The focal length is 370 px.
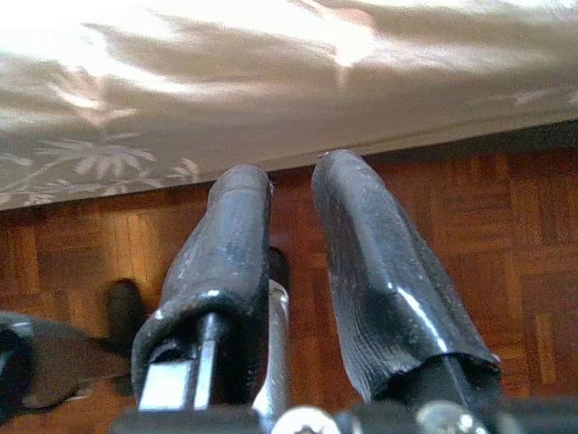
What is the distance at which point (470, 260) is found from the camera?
28.17 inches

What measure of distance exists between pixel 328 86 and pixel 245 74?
2.52 inches

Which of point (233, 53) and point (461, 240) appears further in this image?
point (461, 240)

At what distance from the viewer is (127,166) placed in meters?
0.386

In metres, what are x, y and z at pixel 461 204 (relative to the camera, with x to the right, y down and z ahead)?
(0.347, -0.020, 0.705)

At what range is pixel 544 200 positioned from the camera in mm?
697

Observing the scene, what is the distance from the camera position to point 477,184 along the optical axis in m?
0.701

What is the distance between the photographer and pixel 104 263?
71.1cm

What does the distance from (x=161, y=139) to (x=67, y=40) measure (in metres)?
0.102

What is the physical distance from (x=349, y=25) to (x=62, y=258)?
0.714 meters

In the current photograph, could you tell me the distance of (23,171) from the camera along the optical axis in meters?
0.361

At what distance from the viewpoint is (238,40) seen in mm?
248

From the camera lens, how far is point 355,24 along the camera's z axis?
24.5cm

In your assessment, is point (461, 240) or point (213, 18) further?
point (461, 240)

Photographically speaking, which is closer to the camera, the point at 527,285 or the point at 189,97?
the point at 189,97

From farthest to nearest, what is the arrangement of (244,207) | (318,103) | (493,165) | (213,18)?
(493,165), (318,103), (213,18), (244,207)

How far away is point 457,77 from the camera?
273mm

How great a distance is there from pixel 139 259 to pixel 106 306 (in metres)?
0.111

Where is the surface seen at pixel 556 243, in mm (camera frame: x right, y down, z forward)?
(539, 57, 704)

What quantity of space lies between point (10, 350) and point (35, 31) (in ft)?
0.887

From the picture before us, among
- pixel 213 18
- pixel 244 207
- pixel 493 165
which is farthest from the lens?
pixel 493 165

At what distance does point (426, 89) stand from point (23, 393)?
1.462 ft

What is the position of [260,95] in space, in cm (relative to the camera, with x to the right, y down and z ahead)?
(-2.0, -9.3, 28.1)
